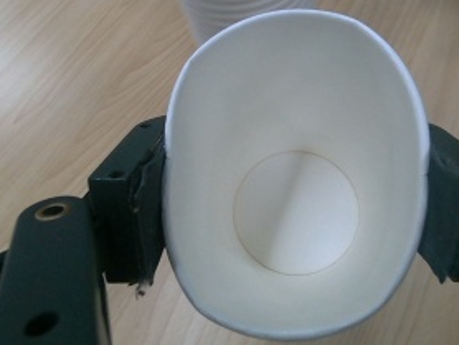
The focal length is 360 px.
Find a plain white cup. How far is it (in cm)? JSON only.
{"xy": [294, 192], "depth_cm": 13.5}
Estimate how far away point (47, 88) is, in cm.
26.4
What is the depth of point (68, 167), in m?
0.232
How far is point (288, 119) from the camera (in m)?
0.131
